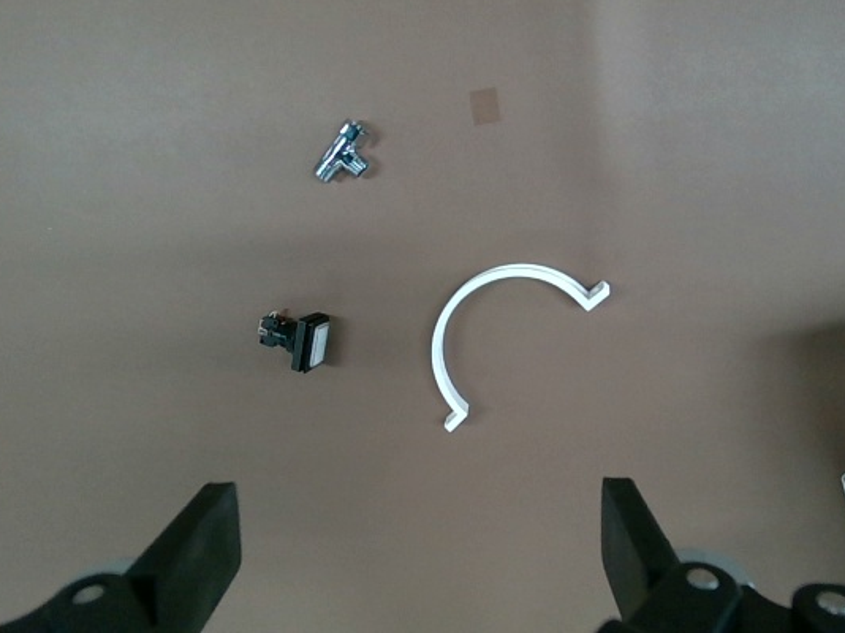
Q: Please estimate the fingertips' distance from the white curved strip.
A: It's 15.9 inches.
